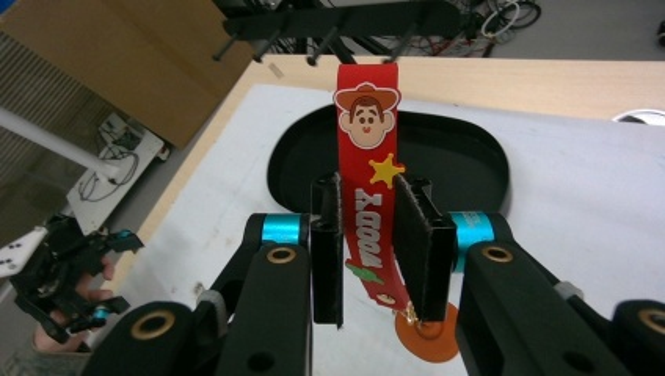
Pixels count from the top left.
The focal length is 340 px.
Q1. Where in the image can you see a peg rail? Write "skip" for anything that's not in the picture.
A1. (x=330, y=27)

